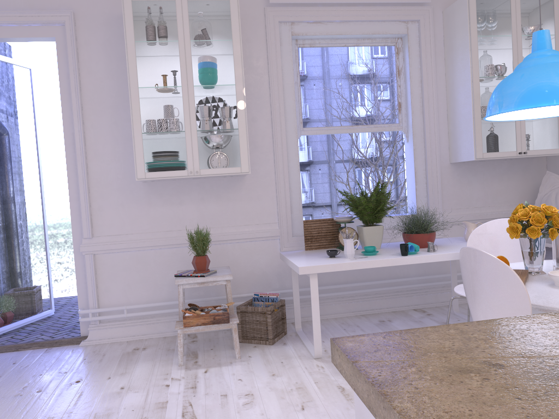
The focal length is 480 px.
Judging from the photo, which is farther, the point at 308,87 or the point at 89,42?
the point at 308,87

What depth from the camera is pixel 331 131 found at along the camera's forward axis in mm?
4195

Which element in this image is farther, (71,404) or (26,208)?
(26,208)

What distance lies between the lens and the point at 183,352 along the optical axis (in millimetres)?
3347

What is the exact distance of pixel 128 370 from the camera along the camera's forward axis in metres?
3.14

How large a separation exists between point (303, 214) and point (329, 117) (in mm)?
3379

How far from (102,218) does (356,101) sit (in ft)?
7.67

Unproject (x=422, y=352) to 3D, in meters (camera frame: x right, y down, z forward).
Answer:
(0.23, 0.23, 0.79)

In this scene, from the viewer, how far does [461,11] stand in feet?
12.8

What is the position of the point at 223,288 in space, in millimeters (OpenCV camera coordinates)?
(-458, 646, 3965)

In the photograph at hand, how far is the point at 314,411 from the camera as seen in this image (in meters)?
2.41

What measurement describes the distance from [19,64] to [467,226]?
4151 millimetres

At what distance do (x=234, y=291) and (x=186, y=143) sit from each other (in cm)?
128

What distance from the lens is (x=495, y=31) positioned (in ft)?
12.6

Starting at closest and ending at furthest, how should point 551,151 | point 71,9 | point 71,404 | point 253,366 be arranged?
point 71,404 → point 253,366 → point 71,9 → point 551,151

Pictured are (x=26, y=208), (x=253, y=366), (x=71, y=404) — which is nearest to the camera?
(x=71, y=404)

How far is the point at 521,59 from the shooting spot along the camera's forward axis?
153 inches

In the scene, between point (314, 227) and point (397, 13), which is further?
point (397, 13)

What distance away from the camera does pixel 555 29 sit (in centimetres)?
393

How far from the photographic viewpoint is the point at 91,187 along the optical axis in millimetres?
3769

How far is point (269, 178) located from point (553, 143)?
2338 millimetres

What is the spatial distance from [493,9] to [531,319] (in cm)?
363

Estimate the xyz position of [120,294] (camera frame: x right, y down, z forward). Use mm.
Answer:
(-1256, 672, 3834)
